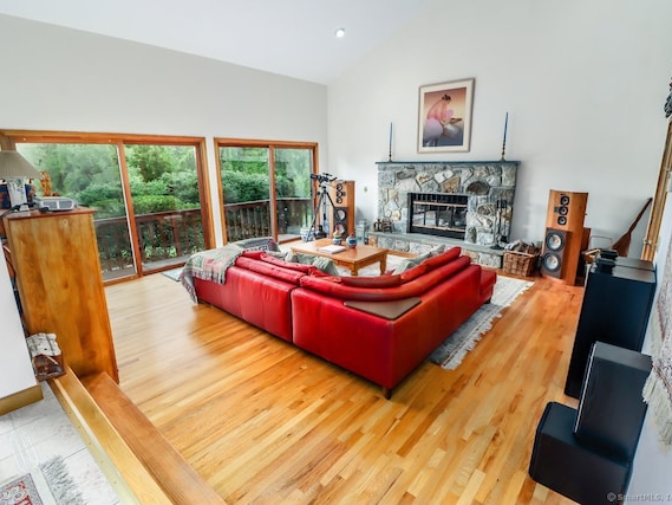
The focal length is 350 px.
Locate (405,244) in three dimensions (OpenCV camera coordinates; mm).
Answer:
(1221, -145, 6170)

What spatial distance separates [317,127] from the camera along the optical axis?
7.16m

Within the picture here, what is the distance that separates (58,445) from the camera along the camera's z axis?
1.43 m

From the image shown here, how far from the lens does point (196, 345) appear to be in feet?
10.2

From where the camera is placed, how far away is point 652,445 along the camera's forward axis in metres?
1.29

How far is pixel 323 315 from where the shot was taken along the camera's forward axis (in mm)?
2596

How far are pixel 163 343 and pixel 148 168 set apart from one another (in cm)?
293

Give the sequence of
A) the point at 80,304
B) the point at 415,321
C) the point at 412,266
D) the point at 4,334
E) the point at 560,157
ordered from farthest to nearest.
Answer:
the point at 560,157 > the point at 412,266 > the point at 415,321 > the point at 80,304 > the point at 4,334

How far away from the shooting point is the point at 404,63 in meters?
5.97

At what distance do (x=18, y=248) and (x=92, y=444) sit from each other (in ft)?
3.31

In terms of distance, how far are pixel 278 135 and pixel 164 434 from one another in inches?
213

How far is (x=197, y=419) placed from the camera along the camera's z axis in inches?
88.1

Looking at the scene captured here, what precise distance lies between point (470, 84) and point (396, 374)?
15.7 feet

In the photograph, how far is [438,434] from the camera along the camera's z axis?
209 centimetres

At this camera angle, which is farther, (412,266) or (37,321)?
(412,266)

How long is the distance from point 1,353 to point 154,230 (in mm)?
3944

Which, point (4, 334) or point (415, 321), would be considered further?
point (415, 321)

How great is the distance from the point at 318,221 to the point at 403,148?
90.7 inches

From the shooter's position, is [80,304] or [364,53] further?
[364,53]

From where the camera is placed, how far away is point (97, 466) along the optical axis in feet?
4.42

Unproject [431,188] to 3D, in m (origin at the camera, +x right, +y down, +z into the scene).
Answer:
(1.63, -1.09, 6.01)

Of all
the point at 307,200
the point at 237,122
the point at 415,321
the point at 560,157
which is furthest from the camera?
the point at 307,200

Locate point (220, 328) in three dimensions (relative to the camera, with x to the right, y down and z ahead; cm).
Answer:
(-113, 74, 343)
